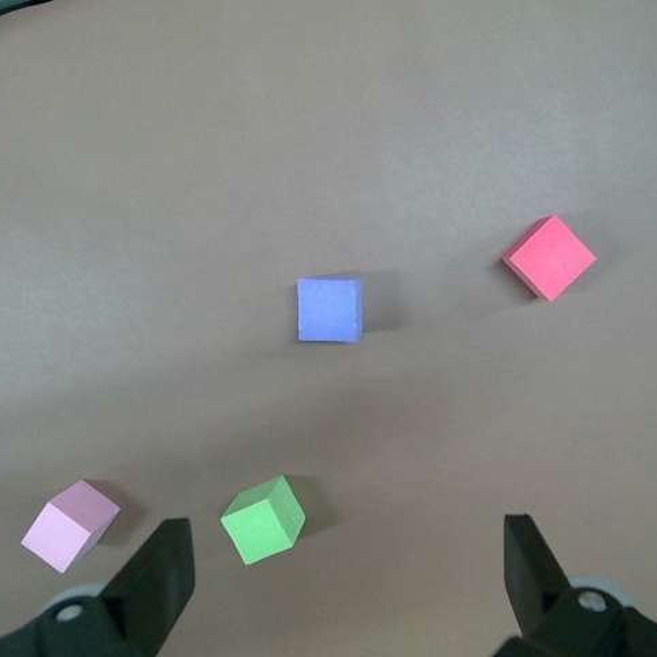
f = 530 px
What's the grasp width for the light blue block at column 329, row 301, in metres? 0.065 m
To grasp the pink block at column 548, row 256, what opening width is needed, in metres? 0.064 m
